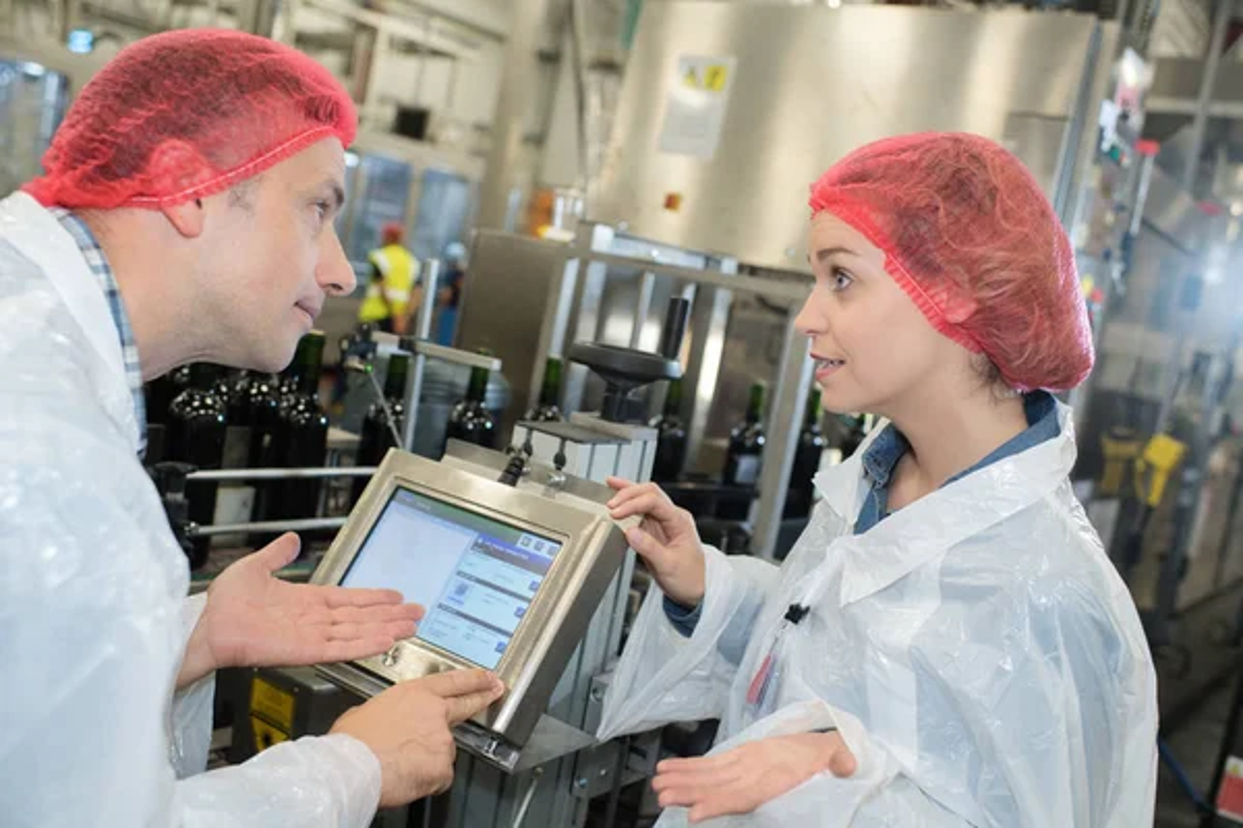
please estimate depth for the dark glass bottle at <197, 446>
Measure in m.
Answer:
1.82
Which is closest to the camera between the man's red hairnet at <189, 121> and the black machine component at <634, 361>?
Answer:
man's red hairnet
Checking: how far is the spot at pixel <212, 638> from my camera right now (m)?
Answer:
1.38
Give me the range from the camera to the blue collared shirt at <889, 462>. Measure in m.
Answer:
1.50
